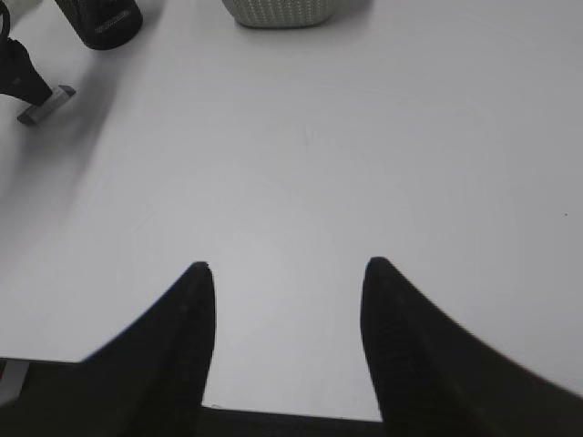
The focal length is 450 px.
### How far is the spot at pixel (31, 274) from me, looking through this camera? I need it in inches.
15.4

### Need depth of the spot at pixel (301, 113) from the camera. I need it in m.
0.439

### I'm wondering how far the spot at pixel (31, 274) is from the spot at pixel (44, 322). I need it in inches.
1.9

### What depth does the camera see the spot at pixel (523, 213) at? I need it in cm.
35.8

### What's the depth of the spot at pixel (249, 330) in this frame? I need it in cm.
34.2

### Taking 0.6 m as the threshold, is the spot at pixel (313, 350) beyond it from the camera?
No.

